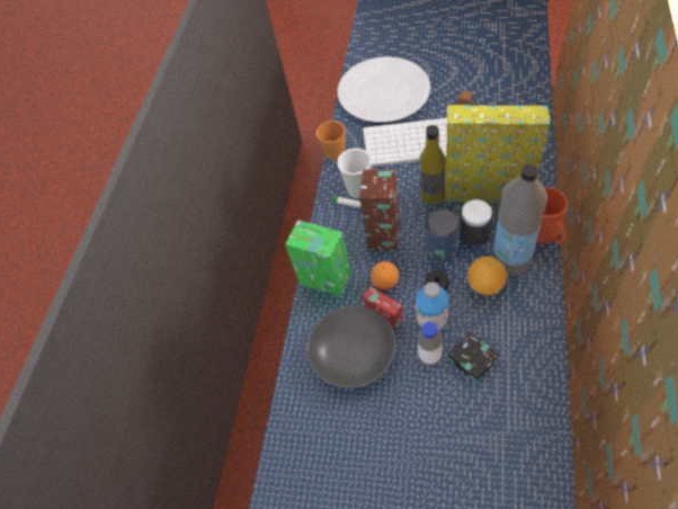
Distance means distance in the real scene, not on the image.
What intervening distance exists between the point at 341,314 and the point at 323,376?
0.146m

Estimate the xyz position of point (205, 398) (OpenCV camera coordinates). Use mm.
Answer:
(-384, 414, 1780)

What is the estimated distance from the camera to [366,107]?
1678 mm

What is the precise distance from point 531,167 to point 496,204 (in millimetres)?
345

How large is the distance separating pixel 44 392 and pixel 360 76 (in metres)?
1.151

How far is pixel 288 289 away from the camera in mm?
2273

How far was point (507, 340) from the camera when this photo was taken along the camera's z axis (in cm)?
126.3

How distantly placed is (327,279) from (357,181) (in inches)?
10.63

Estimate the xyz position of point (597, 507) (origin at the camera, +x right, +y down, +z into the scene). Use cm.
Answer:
(54.8, 53.7, 125.2)

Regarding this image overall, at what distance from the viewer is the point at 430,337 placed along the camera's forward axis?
115.6 cm

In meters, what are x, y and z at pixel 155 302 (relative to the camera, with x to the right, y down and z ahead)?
(-0.428, 0.112, 1.454)

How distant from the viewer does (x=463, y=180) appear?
1.402 metres

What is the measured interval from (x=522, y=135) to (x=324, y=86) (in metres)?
1.739

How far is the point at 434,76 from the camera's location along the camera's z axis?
5.641 ft

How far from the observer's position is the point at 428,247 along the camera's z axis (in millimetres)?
1369

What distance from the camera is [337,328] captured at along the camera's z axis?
1.320 m

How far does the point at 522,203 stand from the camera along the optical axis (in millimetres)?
1142
